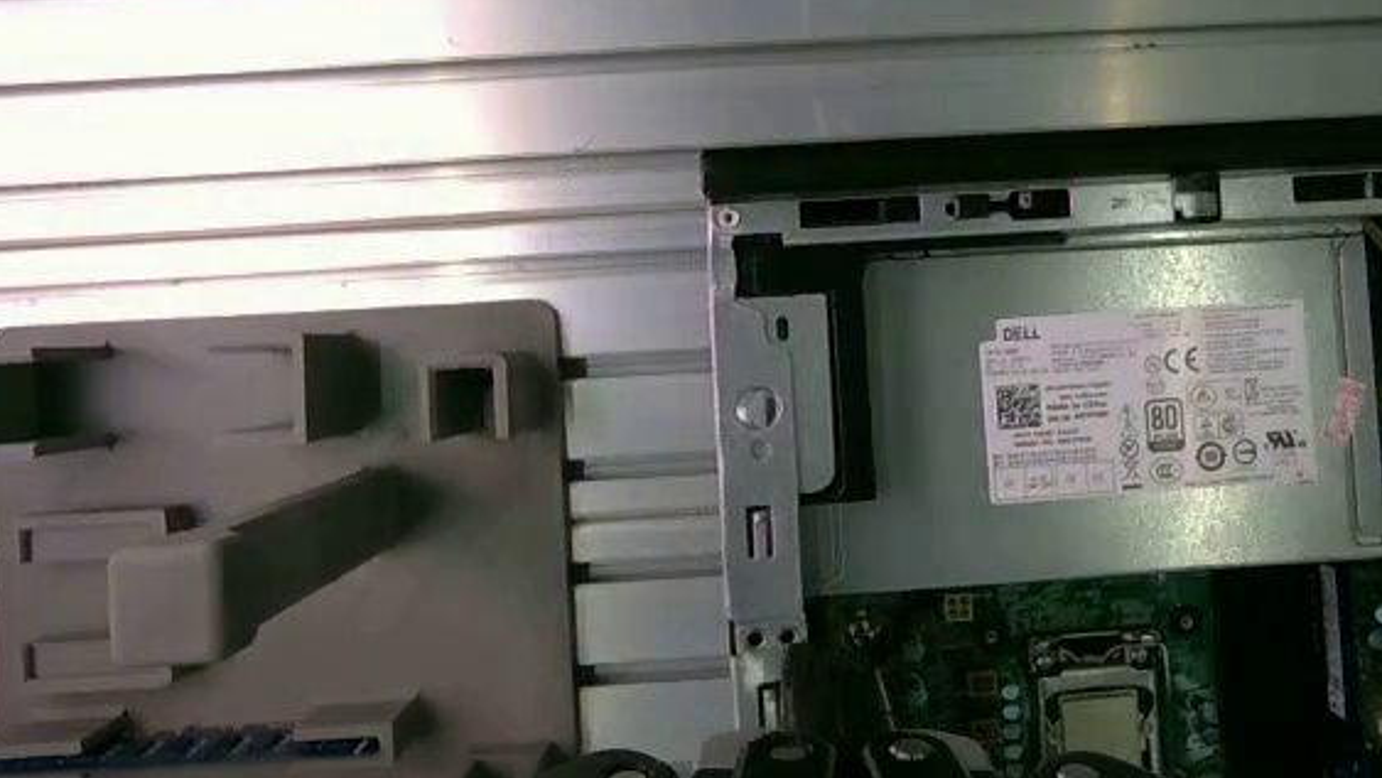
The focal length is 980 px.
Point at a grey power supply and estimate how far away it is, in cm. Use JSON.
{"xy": [1105, 440], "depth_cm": 22.5}
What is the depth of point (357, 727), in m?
0.345
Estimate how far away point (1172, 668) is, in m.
0.365
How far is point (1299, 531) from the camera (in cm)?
22.5
